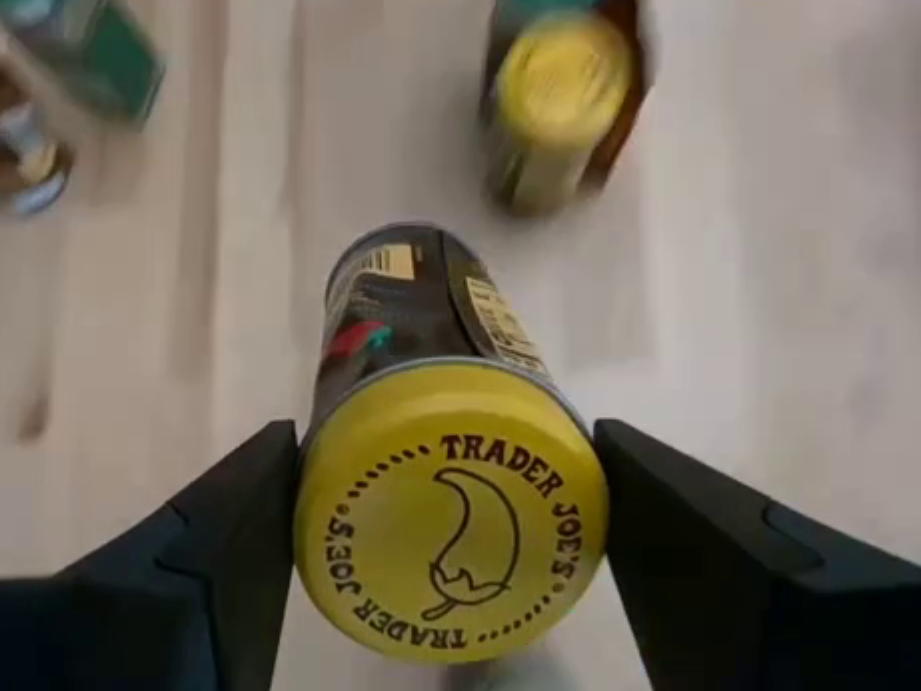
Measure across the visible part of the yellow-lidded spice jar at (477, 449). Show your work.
Physical size ~ 4.1 cm
Endpoints: (307, 429), (597, 464)
Size in the image = sqrt((597 - 307)**2 + (464 - 429)**2) = 292 px
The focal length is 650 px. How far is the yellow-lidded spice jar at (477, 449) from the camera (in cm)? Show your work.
Distance from the camera = focal length * physical size / size in the image = 650 * 4.1 / 292 = 9.1 cm
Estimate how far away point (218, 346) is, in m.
0.35
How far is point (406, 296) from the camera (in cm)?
13.0
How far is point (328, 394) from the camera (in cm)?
10.5
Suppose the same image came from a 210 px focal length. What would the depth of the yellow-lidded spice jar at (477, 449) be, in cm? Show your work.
Distance from the camera = focal length * physical size / size in the image = 210 * 4.1 / 292 = 2.9 cm
